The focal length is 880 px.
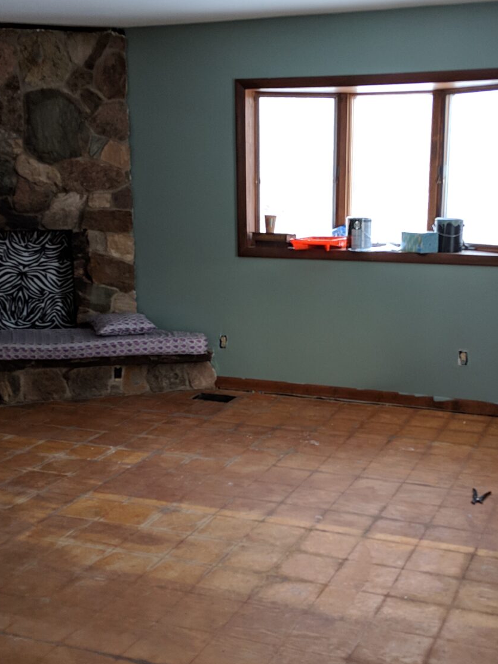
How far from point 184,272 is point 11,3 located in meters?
1.96

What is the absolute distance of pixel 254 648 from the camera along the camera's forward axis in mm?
2776

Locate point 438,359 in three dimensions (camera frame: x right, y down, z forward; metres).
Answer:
(1.18, 0.17, 5.42)

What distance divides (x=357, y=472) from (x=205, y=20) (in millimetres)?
3046

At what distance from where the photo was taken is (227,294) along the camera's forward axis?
19.5 ft

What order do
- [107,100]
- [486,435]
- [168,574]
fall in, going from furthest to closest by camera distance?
[107,100] > [486,435] > [168,574]

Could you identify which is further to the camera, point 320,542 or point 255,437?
point 255,437

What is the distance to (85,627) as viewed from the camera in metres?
2.95

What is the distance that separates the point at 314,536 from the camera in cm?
363

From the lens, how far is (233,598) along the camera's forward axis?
311 cm

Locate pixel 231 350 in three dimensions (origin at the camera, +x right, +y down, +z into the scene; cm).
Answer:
(-11, 13, 602)

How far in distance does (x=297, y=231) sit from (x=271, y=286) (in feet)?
1.50

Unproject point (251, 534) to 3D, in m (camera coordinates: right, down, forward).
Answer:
(0.01, 0.85, 3.66)

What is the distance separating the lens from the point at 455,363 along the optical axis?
17.6 feet

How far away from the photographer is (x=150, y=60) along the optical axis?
5915 mm

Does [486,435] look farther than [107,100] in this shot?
No

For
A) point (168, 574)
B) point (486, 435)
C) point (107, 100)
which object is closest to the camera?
point (168, 574)

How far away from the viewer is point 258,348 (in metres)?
5.93

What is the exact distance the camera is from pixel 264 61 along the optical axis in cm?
561

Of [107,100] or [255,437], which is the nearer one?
[255,437]

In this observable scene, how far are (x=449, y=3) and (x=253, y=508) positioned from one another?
3.09 metres

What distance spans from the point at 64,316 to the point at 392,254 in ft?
7.77

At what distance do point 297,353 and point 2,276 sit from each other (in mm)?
2110
